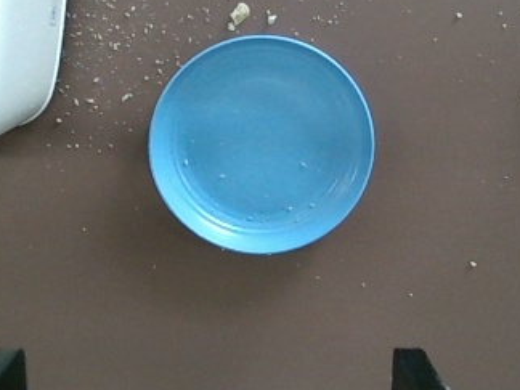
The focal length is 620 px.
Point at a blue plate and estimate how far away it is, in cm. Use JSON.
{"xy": [262, 132], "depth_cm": 56.3}
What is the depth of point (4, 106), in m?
0.437
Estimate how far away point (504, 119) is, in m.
0.568
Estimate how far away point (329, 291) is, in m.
0.604
